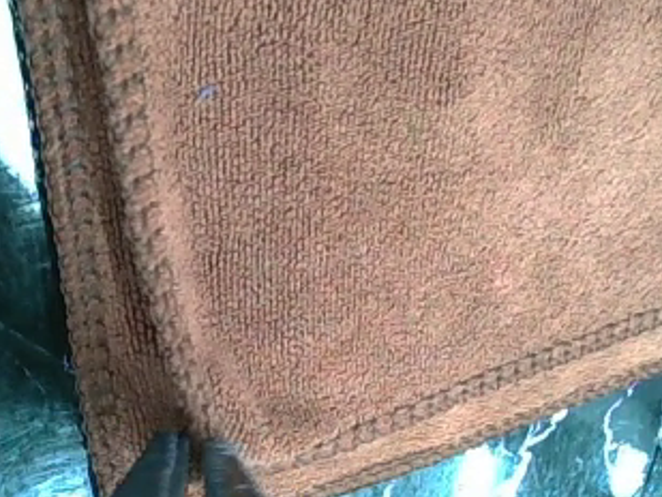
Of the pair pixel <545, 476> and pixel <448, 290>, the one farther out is pixel <545, 476>.
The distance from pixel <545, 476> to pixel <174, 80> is 6.1 inches.
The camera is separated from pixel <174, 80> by 4.9 inches.
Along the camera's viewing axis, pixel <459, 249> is 6.6 inches out.
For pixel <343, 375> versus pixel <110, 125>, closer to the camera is pixel <110, 125>.
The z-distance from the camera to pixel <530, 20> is 6.1 inches.
